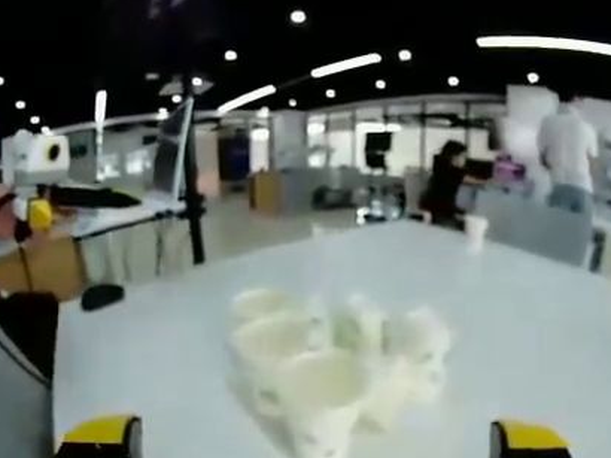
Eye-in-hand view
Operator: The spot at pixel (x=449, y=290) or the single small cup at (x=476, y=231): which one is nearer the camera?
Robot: The spot at pixel (x=449, y=290).
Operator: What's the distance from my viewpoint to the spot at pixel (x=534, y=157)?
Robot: 2.87 metres.
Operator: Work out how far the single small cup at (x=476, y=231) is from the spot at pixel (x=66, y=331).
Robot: 1.05 metres.
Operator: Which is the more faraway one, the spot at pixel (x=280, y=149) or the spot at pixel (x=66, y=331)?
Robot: The spot at pixel (x=280, y=149).
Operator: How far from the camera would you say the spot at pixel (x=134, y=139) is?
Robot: 5.42 metres.
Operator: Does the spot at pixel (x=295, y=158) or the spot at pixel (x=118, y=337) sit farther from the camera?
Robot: The spot at pixel (x=295, y=158).
